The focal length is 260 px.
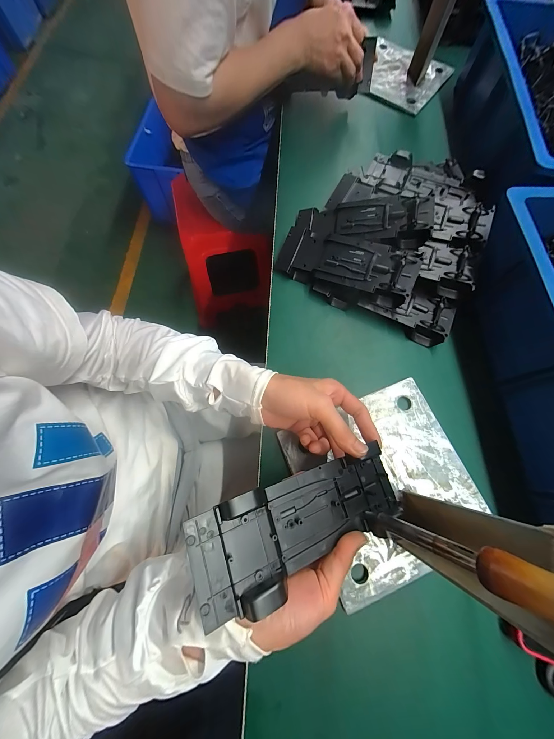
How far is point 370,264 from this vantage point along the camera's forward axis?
0.350 m

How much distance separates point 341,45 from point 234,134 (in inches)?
9.19

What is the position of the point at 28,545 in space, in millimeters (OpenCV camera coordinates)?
(-183, 130, 189)

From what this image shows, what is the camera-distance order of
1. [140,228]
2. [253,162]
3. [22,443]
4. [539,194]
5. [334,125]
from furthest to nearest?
1. [140,228]
2. [253,162]
3. [334,125]
4. [539,194]
5. [22,443]

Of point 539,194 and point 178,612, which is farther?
point 539,194

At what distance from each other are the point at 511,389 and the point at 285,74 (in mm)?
619

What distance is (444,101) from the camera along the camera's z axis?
59.2 cm

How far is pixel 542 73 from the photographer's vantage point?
50.3 cm

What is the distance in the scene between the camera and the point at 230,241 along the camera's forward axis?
79.0 centimetres

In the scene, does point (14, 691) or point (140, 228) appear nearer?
point (14, 691)

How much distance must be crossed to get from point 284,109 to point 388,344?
553mm

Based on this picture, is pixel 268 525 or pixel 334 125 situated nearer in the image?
pixel 268 525

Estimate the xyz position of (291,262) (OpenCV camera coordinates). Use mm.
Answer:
(22, -163, 388)

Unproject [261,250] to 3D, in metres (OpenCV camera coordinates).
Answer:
(-0.050, -0.390, 0.839)

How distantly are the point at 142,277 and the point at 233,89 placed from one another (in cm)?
138.4

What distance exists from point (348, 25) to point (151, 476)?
2.447ft

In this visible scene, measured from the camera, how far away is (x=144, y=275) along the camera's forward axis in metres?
1.560

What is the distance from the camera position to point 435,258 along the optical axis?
35.9 centimetres

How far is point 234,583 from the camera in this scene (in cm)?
18.5

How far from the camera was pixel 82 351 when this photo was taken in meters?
0.257

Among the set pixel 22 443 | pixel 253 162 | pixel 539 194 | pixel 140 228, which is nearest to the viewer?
pixel 22 443

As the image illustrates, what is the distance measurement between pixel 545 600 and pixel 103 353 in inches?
15.29

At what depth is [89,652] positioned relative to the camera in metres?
0.229
